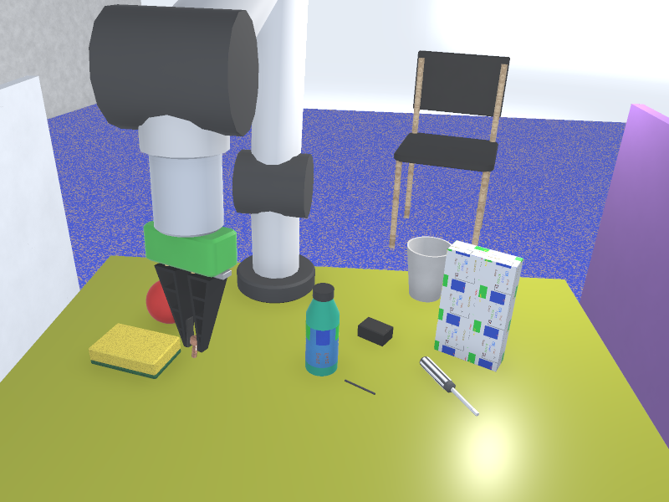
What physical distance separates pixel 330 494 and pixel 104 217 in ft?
8.64

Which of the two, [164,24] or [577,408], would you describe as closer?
[164,24]

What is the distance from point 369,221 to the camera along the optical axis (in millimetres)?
3042

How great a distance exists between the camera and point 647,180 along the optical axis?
0.91 metres

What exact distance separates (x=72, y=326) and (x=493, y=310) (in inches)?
25.87

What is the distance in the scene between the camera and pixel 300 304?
3.315ft

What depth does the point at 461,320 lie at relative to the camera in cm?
86.0

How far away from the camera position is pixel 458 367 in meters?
0.87

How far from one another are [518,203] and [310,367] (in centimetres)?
275.9

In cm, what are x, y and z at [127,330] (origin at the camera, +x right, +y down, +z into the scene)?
(-31.4, 12.0, 87.9)

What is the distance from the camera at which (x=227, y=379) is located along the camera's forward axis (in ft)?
2.71

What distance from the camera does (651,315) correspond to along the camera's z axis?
34.68 inches

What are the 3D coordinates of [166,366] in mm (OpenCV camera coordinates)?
(-244, 168, 845)

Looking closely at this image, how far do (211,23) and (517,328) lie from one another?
711mm

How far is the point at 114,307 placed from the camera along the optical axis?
3.231 ft

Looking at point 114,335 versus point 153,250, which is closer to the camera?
point 153,250

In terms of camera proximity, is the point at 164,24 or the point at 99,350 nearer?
the point at 164,24
